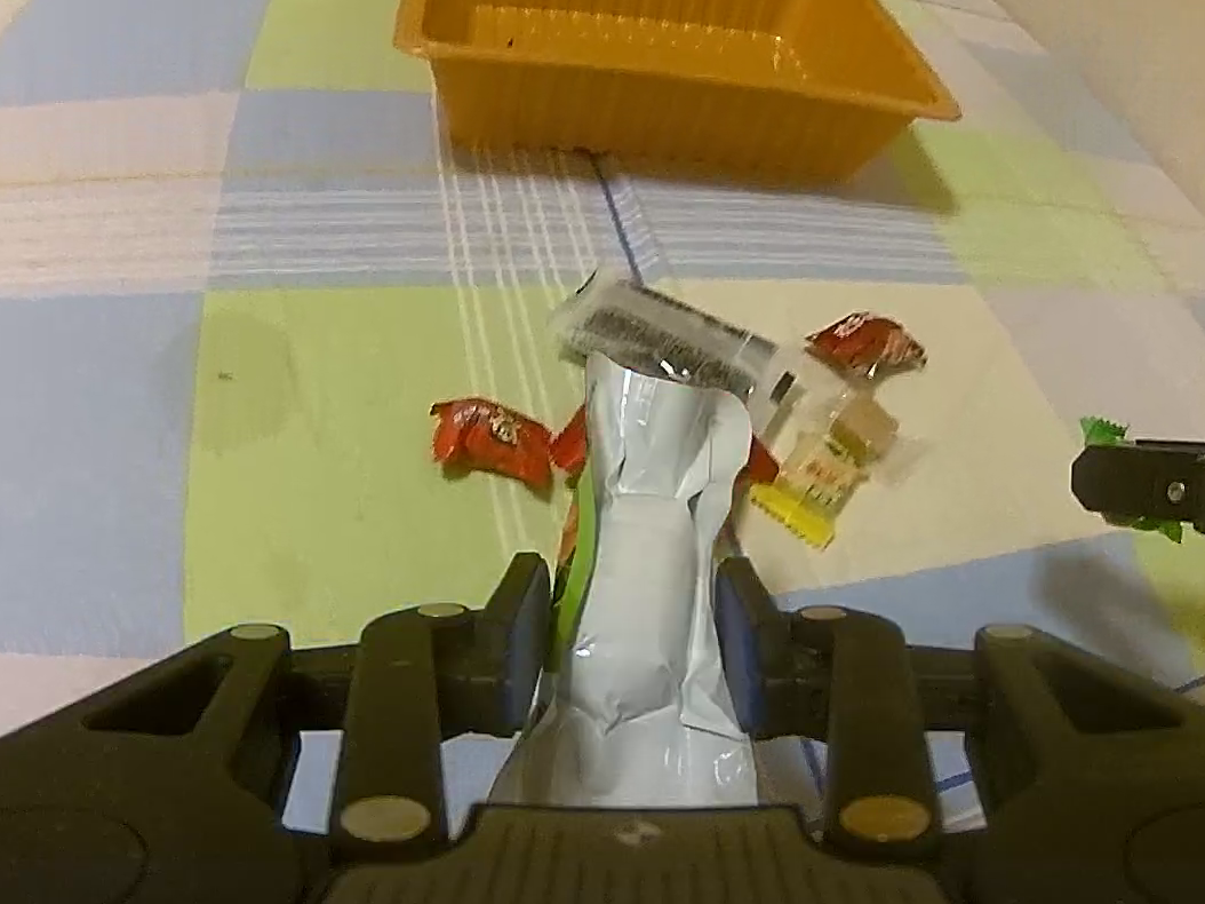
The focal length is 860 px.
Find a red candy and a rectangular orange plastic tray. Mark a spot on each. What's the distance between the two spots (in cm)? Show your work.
Red candy: at (477, 435), depth ≈ 26.8 cm
Rectangular orange plastic tray: at (559, 17), depth ≈ 50.4 cm
Difference across the image ≈ 24.1 cm
Depth difference = 50.4 - 26.8 = 23.6 cm
Distance = √(difference across the image² + depth difference²) = √(24.1² + 23.6²) = 33.7 cm
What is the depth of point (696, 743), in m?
0.126
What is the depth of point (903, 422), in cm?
33.2
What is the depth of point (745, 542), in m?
0.280
